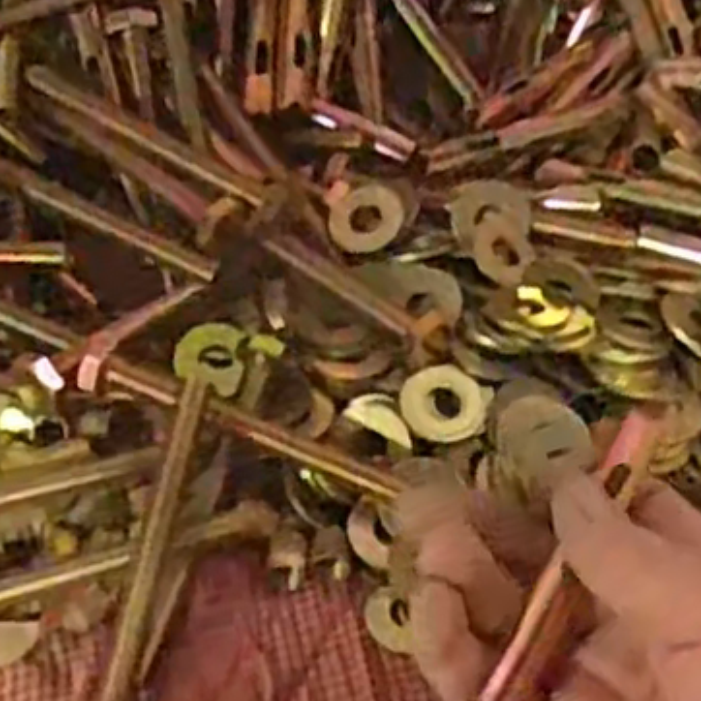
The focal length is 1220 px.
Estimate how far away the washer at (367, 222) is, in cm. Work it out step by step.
Edge pixels: (327, 218), (407, 218)
True span ~ 2.6 cm
Span in pixels = 407 - 327 = 80 px
Distance from the camera = focal length * true span / span in pixels = 1220 * 2.6 / 80 = 39.6 cm
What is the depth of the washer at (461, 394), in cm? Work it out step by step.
Edge pixels: (398, 403), (487, 403)
True span ~ 2.5 cm
Span in pixels = 487 - 398 = 89 px
Distance from the camera = focal length * true span / span in pixels = 1220 * 2.5 / 89 = 34.3 cm
